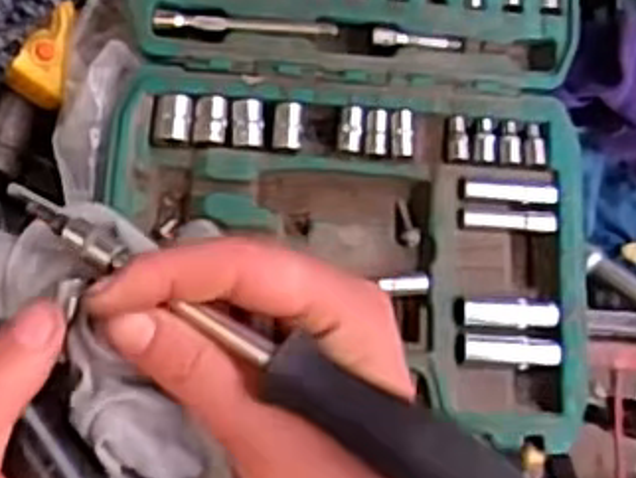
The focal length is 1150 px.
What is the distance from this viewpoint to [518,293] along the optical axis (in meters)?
0.616

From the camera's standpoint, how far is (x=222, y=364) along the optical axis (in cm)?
33.9

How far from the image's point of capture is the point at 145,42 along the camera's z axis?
23.81 inches

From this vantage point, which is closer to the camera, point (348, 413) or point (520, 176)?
point (348, 413)

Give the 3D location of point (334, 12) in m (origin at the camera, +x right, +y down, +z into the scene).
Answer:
(0.009, -0.123, 0.622)

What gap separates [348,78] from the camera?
2.010ft

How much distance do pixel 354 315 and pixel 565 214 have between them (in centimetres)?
29.0

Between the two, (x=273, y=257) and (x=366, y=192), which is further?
(x=366, y=192)

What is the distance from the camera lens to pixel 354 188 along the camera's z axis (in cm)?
62.1

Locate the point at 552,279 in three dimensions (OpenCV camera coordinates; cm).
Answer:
(12.4, 2.1, 61.4)

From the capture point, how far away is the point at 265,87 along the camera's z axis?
0.604 meters

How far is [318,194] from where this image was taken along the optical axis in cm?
61.9

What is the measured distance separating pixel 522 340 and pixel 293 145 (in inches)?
6.19

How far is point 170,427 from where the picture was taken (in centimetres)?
35.3

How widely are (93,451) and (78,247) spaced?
0.061 metres

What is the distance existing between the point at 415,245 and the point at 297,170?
7.5cm

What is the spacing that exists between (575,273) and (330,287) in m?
0.283

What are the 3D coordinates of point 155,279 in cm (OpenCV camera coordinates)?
(-4.7, 1.2, 33.3)

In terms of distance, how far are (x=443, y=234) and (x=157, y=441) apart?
0.950ft

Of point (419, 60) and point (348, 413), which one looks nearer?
point (348, 413)

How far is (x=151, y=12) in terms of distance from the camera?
60.8 cm
